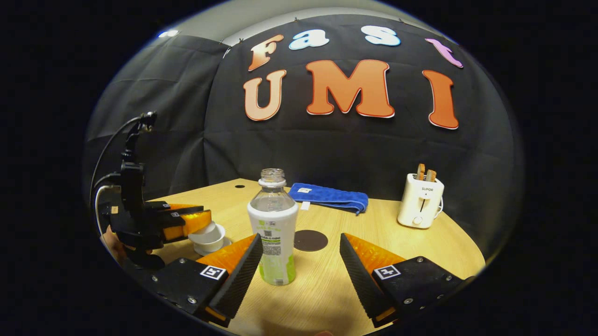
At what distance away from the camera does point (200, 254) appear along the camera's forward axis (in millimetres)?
215

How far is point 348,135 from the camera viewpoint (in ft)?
1.798

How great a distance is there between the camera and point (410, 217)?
0.334 m

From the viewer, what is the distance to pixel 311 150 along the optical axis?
0.632m

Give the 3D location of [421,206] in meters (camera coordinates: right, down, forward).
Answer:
(0.339, 0.112, 0.311)

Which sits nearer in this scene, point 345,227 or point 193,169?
point 345,227

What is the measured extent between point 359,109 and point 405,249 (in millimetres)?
542

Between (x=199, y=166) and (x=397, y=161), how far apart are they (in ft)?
3.723

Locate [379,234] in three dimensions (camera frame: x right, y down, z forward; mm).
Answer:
(211, 193, 334)

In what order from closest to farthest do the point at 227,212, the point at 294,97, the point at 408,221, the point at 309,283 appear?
the point at 309,283, the point at 408,221, the point at 227,212, the point at 294,97

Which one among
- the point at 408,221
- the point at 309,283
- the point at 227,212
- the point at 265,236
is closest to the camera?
the point at 265,236

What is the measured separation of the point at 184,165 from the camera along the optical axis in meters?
0.759

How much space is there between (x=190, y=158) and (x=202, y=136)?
0.206 m

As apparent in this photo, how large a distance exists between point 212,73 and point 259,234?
1376mm

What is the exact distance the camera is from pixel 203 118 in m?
0.862

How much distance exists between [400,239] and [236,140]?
36.95 inches

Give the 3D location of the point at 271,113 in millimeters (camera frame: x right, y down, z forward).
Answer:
(-145, -328, 684)

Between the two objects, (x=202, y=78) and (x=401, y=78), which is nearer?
(x=401, y=78)

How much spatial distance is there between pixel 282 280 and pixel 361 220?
326mm

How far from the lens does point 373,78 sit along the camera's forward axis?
0.426 m

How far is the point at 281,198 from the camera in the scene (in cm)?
16.3

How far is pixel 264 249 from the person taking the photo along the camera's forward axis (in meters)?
0.160
